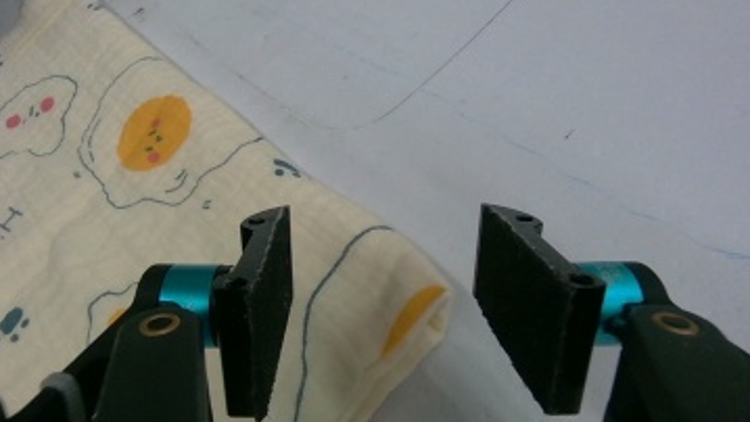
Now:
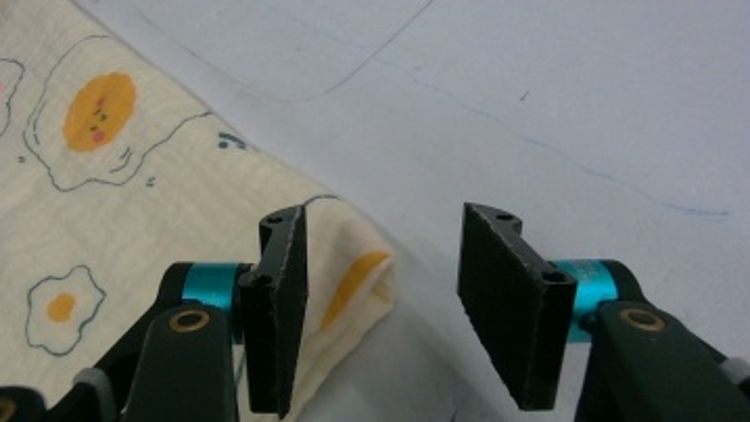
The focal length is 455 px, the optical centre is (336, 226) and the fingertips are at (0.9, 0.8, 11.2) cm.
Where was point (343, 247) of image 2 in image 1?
[401, 278]
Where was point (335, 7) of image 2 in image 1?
[381, 37]
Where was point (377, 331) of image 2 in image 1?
[430, 359]
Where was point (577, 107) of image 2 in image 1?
[620, 148]
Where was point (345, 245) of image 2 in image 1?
[403, 277]
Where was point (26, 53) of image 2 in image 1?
[79, 70]
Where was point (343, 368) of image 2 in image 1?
[398, 394]
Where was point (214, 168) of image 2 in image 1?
[270, 194]
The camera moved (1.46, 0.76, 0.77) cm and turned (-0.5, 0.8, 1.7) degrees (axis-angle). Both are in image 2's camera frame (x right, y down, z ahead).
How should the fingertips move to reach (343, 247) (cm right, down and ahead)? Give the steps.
In image 1: (401, 278)
Lens distortion: small
With the camera's turn undone = (401, 278) rotated by (0.5, -0.8, -1.7) degrees = (396, 272)
Shift in x = 396 − 343 = 53 px
Pixels from centre = 396 − 336 = 60 px
Depth = (focal length × move right − pixels from centre × move ahead) ÷ shift = (455 × 1.46 − 60 × 0.77) ÷ 53 = (664.3 − 46.2) ÷ 53 = 618.1 ÷ 53 = 11.7 cm
Right of the camera = (x − centre x) × depth ÷ focal length = (343 − 336) × 11.7 ÷ 455 = 0.2 cm
Down from the camera = (y − centre y) × depth ÷ focal length = (247 − 226) × 11.7 ÷ 455 = 0.5 cm
From the fingertips = (right, down, depth) − fingertips = (0.2, 0.5, 11.7) − (0.9, 0.8, 11.2) = (-0.7, -0.3, 0.5) cm
Between the fingers? maybe
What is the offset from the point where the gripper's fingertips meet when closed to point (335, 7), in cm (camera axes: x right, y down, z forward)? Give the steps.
In image 1: (381, 37)
Lens distortion: small
With the camera's turn undone = (381, 37) rotated by (0.5, -0.8, -1.7) degrees = (369, 31)
Shift in x = 369 − 335 = 34 px
Pixels from centre = 369 − 336 = 33 px
Depth = (focal length × move right − pixels from centre × move ahead) ÷ shift = (455 × 1.46 − 33 × 0.77) ÷ 34 = (664.3 − 25.41) ÷ 34 = 638.89 ÷ 34 = 18.8 cm
Right of the camera = (x − centre x) × depth ÷ focal length = (335 − 336) × 18.8 ÷ 455 = 0.0 cm
Down from the camera = (y − centre y) × depth ÷ focal length = (7 − 226) × 18.8 ÷ 455 = -9.0 cm
From the fingertips = (right, down, depth) − fingertips = (0.0, -9.0, 18.8) − (0.9, 0.8, 11.2) = (-0.9, -9.8, 7.6) cm
Between the fingers? no
